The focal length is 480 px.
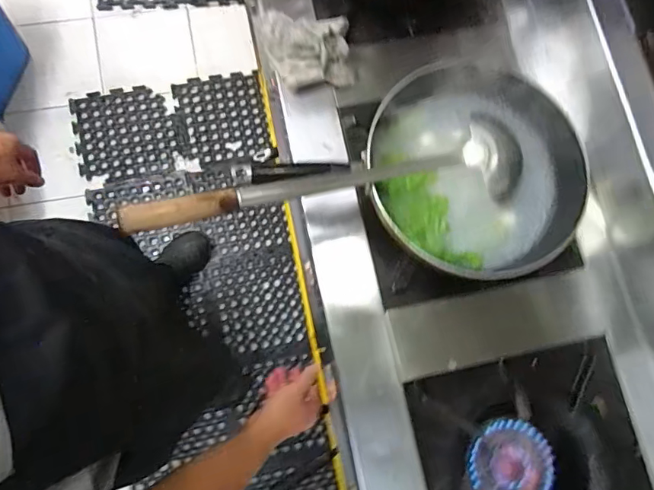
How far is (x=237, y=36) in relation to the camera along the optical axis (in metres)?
1.62

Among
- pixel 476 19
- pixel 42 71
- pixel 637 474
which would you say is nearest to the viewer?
pixel 637 474

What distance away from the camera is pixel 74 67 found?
5.059 ft

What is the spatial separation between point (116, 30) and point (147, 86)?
0.779 ft

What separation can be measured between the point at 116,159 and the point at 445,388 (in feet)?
4.16

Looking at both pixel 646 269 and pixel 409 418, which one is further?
pixel 646 269

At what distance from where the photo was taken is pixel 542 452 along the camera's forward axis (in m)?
0.68

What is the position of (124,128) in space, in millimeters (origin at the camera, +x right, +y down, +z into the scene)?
(-647, -373, 1519)

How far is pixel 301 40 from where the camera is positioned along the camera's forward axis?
692mm

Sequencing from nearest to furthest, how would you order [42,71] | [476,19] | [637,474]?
[637,474]
[476,19]
[42,71]

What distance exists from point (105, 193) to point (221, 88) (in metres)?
0.50

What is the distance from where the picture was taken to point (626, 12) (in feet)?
2.31

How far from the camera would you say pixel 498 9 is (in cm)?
69.5

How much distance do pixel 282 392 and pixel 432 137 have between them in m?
0.41

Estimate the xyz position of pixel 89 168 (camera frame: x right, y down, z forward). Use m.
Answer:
(-0.732, -0.236, 1.466)

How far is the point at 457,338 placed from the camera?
649mm

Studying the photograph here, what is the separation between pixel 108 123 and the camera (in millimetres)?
1518

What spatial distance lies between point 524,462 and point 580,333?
19.7 cm

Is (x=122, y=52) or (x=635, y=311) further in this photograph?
(x=122, y=52)

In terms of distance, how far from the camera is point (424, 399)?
24.62 inches

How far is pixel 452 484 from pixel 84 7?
178.0 centimetres

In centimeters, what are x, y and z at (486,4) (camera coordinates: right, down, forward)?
(23.2, -35.1, 69.8)

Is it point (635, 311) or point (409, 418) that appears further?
point (635, 311)
